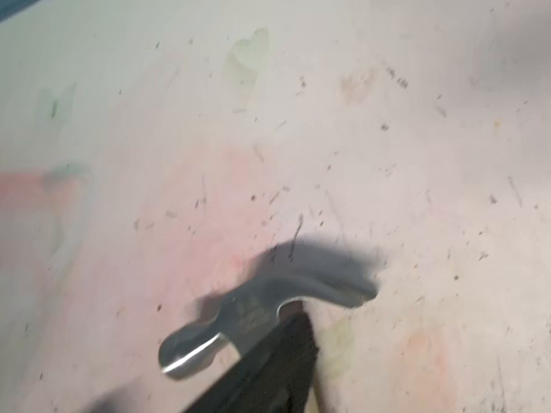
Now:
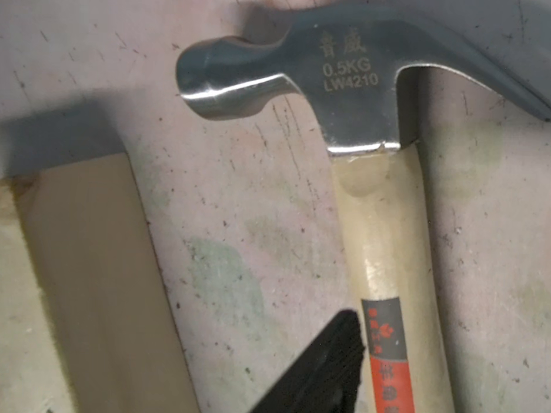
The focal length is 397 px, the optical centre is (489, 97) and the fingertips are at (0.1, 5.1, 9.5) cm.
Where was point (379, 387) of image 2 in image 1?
out of view
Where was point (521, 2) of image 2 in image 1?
[347, 243]
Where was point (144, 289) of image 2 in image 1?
out of view
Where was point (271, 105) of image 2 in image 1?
[218, 356]
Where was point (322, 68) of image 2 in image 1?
[239, 322]
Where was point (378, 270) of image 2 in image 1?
out of view
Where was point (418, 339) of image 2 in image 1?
out of view
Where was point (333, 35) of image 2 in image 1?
[242, 300]
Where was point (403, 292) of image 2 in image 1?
out of view
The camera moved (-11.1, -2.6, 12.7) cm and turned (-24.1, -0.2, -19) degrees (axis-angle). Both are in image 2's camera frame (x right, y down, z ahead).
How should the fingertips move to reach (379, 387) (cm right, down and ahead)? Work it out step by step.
In image 1: out of view, so can't triangulate
Depth by eye ~ 14.1 cm
Right of the camera ~ -3.9 cm
Down from the camera ~ 9.6 cm
From the fingertips = (right, down, depth) - fingertips = (-3.9, 9.6, 14.1) - (0.1, 5.1, 9.5) = (-4.0, 4.5, 4.6) cm
Would closing now pinch that exact spot? no
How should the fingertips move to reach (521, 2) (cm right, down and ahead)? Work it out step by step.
In image 1: (347, 243)
Lens distortion: small
With the camera's turn undone = (347, 243) rotated by (24.1, 0.2, 19) degrees = (343, 22)
Disparity in x = 343 - 521 = -178 px
Pixels from centre = 343 - 489 = -146 px
Depth = (focal length * move right - pixels from centre * move ahead) / disparity = (397 * (-11.1) - (-146) * 12.7) / (-178) = (-4406.7 - (-1854.2)) / (-178) = -2552.5 / (-178) = 14.3 cm
Right of the camera ~ 1.1 cm
Down from the camera ~ -3.2 cm
From the fingertips = (right, down, depth) - fingertips = (1.1, -3.2, 14.3) - (0.1, 5.1, 9.5) = (1.0, -8.3, 4.8) cm
Would closing now pinch that exact spot? no
